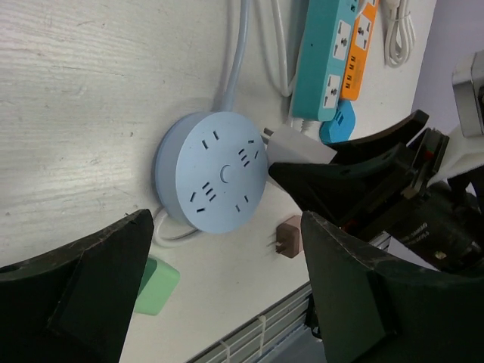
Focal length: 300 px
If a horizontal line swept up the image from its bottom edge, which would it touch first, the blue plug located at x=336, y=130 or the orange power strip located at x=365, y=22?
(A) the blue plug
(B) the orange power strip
A
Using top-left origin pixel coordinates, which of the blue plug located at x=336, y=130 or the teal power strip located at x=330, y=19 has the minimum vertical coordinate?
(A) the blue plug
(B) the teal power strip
B
